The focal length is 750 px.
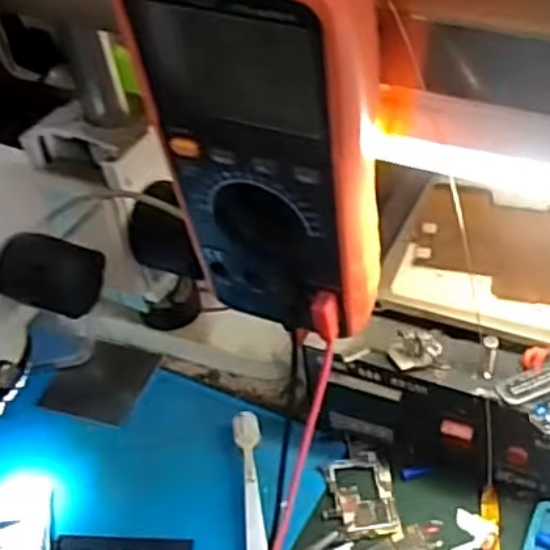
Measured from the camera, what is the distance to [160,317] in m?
0.538

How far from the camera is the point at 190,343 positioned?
0.541 m

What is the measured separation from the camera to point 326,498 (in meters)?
0.450

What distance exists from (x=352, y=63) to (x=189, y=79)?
0.062m

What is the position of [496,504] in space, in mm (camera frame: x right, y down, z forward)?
(135, 139, 433)

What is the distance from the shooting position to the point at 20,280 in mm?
324

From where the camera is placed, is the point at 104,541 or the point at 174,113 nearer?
the point at 174,113

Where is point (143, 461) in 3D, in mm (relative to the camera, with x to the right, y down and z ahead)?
(-84, 120, 483)

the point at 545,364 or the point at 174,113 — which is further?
the point at 545,364

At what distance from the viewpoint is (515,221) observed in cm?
46.9

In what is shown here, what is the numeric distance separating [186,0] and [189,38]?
0.045 feet

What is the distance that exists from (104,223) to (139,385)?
0.161 metres

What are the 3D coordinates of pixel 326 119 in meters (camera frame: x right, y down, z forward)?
(0.019, -0.054, 0.279)

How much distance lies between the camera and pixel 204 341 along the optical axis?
0.539m

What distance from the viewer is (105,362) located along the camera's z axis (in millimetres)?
548

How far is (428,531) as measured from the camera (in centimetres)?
42.7

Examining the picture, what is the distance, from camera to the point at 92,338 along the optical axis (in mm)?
551

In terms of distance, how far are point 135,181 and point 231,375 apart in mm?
167

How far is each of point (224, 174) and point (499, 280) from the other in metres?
0.191

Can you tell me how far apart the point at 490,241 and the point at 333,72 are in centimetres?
22.9
